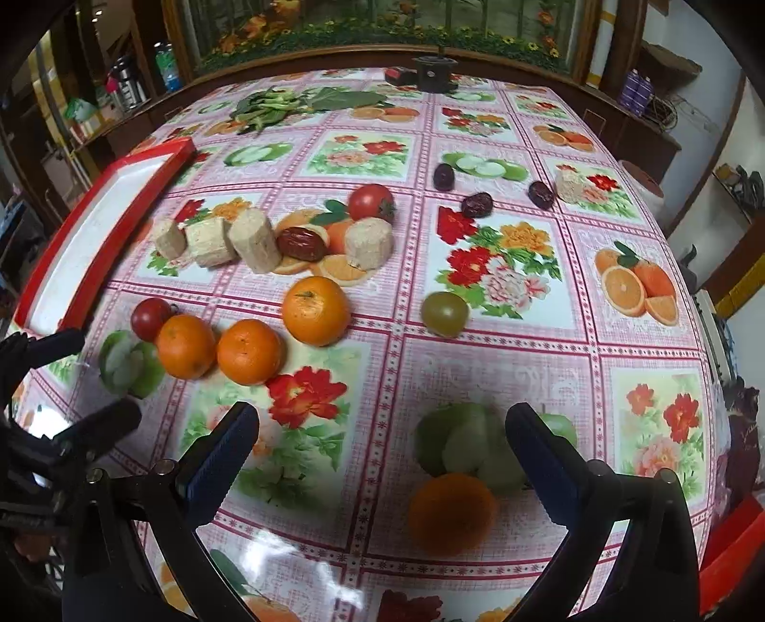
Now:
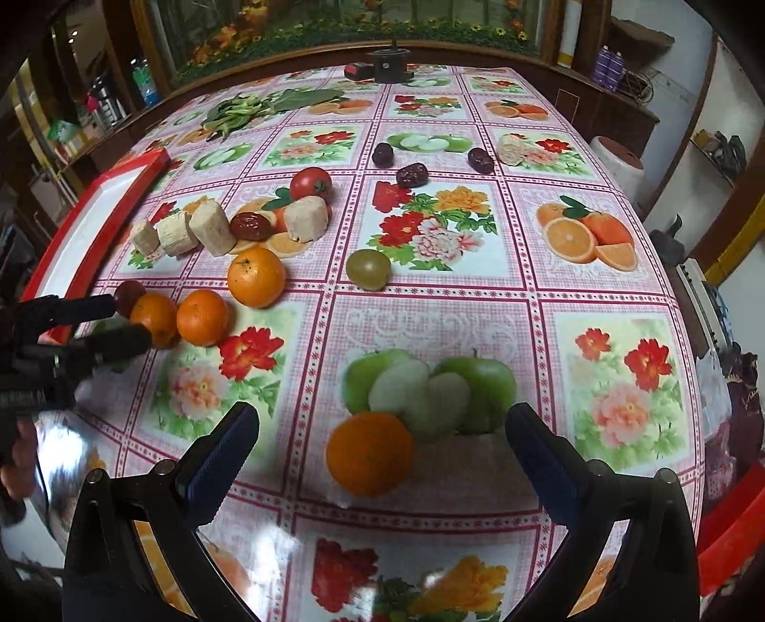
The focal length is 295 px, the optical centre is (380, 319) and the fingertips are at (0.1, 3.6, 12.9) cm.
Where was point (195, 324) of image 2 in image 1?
[244, 362]
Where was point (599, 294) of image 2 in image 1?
[647, 350]
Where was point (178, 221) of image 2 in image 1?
[214, 228]
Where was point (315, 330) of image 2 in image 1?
[383, 377]
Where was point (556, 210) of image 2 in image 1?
[612, 257]
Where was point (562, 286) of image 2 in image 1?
[619, 341]
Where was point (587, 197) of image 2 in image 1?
[636, 244]
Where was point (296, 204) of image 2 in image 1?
[357, 225]
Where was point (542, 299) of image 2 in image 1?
[602, 353]
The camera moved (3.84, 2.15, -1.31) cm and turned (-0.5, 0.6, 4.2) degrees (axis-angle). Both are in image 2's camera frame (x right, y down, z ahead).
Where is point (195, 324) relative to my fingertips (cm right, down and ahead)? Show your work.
Same point in image 1: (244, 362)
Lens distortion: too large to triangulate
Depth by eye ≈ 14.0 cm
Right of the camera ≈ -10.2 cm
Down from the camera ≈ 0.3 cm
From the fingertips = (right, down, depth) − fingertips = (-10.2, 0.3, 14.0) − (0.1, 3.6, 12.9) = (-10.3, -3.3, 1.1) cm
If I closed now, would that point be between the fingertips? no
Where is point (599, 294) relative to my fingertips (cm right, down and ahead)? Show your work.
Same point in image 1: (647, 350)
Lens distortion: too large to triangulate
Depth by eye ≈ 15.0 cm
Right of the camera ≈ 14.1 cm
Down from the camera ≈ -1.5 cm
From the fingertips = (right, down, depth) − fingertips = (14.1, -1.5, 15.0) − (0.1, 3.6, 12.9) = (14.0, -5.1, 2.1) cm
If I closed now, would that point be between the fingertips? no
